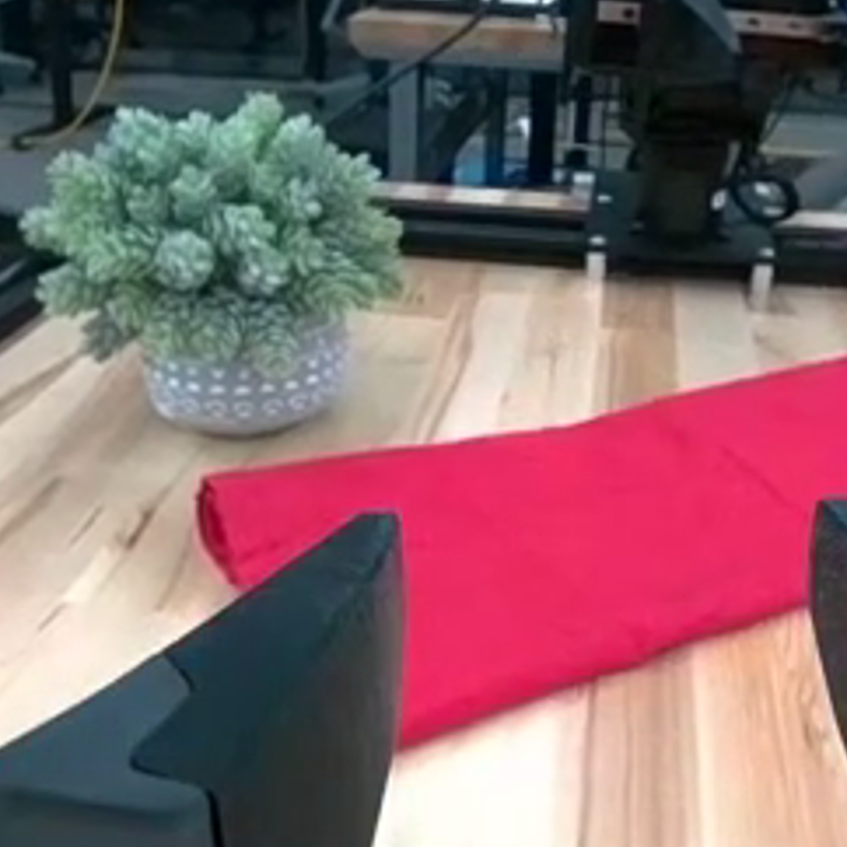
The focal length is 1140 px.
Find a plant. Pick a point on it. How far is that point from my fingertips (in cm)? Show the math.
Where the fingertips would meet: pixel (603, 555), depth ~ 11.0 cm
Plant: pixel (218, 229), depth ~ 44.9 cm
Forward = object depth - fingertip depth = 44.9 - 11.0 = 33.9 cm
Right of the fingertips ~ -12.1 cm
Down from the fingertips ~ -7.0 cm
Total distance = sqrt(forward**2 + right**2 + down**2) = sqrt(33.9**2 + (-12.1)**2 + (-7.0)**2) = 36.7 cm
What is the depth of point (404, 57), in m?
1.994
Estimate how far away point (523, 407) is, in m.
0.556
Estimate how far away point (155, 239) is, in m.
0.449
